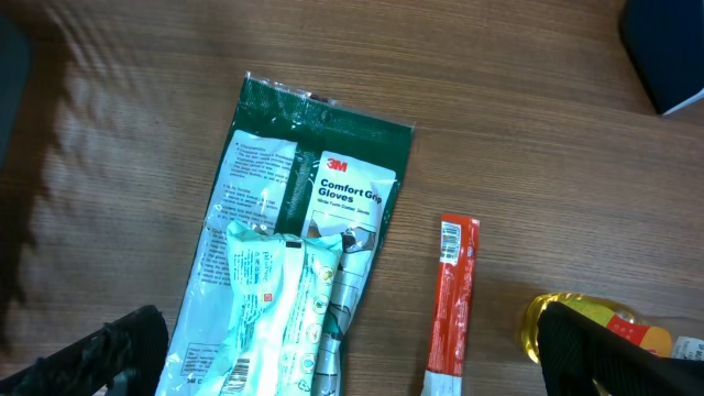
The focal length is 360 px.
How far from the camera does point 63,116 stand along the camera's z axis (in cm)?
26.9

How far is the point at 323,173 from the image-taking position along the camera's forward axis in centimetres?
27.1

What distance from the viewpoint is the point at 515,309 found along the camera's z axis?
294 mm

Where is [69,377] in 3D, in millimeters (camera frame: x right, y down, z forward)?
(-50, 32, 63)

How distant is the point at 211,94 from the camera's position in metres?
0.284

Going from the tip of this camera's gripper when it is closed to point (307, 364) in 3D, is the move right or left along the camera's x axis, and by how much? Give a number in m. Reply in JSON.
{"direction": "left", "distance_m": 0.029}

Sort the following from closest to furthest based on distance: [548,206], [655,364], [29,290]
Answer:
[655,364] < [29,290] < [548,206]

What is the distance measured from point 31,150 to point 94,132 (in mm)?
45

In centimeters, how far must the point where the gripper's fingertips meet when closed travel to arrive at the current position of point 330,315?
16.5

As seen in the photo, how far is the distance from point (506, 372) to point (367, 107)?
9.62 inches

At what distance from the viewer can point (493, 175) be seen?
304 mm

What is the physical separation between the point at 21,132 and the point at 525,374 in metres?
0.434

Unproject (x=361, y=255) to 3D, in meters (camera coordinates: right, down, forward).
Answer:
(0.006, 0.042, 0.268)

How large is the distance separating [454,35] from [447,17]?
0.019m

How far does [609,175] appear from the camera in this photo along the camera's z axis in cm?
31.8

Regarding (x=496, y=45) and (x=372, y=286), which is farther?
(x=496, y=45)

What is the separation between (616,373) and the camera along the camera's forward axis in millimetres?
67

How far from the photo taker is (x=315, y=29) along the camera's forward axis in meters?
0.300

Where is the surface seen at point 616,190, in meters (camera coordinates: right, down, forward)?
(0.236, -0.007, 0.317)

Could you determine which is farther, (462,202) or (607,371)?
(462,202)

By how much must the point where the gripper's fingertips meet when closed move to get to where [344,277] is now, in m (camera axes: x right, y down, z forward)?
(-0.005, 0.024, 0.166)

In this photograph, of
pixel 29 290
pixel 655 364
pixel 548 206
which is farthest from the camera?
pixel 548 206

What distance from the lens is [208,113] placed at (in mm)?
282

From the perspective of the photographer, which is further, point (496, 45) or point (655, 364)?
point (496, 45)

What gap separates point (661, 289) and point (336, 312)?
11.42 inches

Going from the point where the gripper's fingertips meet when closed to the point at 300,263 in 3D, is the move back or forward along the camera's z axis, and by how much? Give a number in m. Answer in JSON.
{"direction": "forward", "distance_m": 0.144}

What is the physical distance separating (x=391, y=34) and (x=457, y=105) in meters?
0.084
